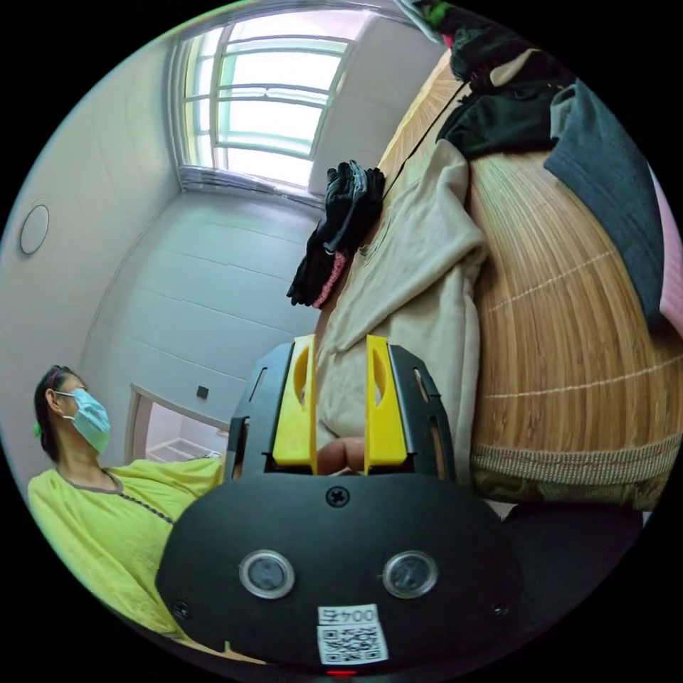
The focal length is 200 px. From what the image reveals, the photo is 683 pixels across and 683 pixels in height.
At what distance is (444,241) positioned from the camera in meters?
0.145

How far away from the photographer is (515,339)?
8.8 centimetres

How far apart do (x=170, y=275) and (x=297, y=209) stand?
148.4 centimetres

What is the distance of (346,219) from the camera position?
0.561m

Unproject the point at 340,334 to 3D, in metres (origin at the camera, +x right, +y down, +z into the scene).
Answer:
(-0.006, -0.031, 0.450)

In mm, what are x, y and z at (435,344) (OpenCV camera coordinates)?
(72, -3, 145)

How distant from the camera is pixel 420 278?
16.9cm

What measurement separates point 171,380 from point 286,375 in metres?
1.836

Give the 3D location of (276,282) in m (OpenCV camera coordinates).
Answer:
(-0.600, -0.596, 1.682)

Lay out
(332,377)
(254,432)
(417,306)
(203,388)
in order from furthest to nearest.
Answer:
1. (203,388)
2. (332,377)
3. (417,306)
4. (254,432)

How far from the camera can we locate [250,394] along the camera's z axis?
8.0cm

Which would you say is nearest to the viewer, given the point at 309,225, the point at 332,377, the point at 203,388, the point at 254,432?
the point at 254,432

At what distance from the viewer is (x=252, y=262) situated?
1.647 meters

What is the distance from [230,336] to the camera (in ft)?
4.864

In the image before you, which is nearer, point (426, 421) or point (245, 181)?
point (426, 421)

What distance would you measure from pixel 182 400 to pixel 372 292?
1.718 m

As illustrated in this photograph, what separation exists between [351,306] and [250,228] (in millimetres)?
1935

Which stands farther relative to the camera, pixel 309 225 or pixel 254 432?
pixel 309 225

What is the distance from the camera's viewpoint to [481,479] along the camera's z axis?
0.080 metres

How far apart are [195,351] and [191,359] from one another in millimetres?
79

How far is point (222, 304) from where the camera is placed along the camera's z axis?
1504 millimetres

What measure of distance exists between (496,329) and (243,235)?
219.8cm

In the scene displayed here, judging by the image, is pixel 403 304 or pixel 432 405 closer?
pixel 432 405
